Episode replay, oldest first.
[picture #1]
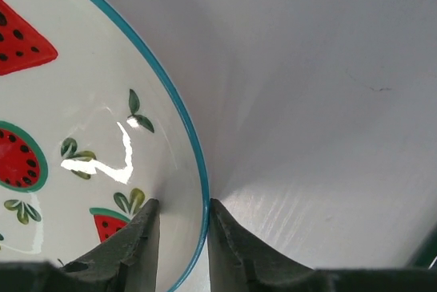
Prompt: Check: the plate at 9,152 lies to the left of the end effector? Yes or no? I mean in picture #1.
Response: Yes

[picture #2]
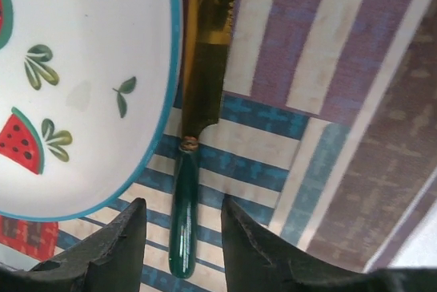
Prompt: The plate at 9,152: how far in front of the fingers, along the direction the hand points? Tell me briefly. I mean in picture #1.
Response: Roughly 21 mm ahead of the tips.

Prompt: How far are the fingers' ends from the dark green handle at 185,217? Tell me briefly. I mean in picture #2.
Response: 9 mm from the fingertips.

